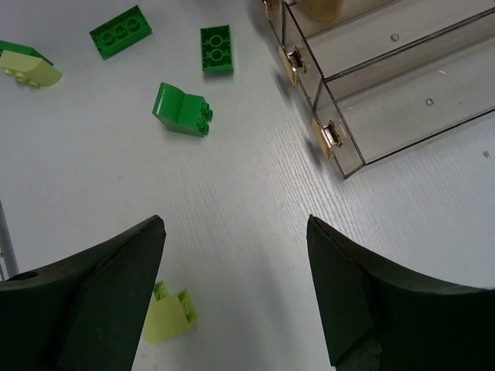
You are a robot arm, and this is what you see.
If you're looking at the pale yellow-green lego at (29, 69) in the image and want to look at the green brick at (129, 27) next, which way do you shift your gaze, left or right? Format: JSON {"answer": "right"}
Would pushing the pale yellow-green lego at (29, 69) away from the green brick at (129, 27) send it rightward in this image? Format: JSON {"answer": "no"}
